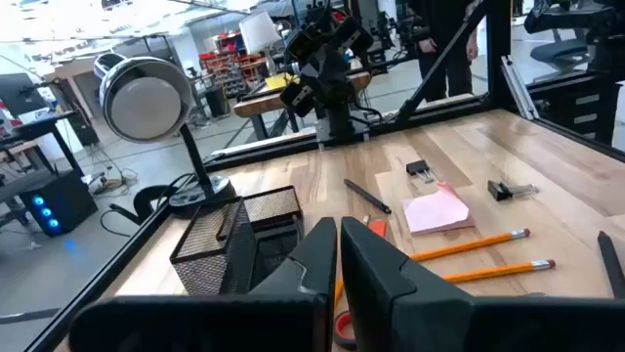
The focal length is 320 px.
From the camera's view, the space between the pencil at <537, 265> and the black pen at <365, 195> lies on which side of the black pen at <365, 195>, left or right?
Right.
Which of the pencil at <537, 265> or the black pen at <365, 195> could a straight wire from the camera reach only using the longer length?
The black pen.
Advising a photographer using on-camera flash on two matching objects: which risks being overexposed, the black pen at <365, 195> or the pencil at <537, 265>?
The pencil.
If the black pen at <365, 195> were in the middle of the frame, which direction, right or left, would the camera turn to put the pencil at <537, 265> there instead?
Right.
